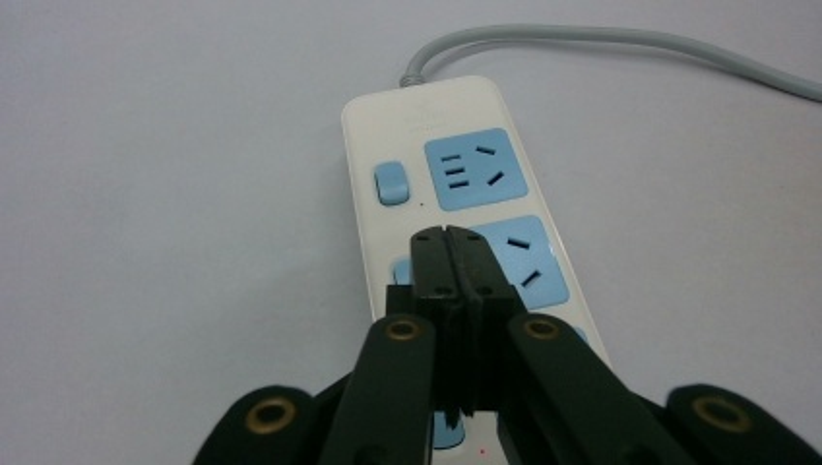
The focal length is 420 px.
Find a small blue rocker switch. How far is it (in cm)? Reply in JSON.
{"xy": [388, 185], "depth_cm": 16.0}
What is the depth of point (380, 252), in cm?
15.0
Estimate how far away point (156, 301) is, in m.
0.176
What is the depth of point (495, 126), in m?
0.173
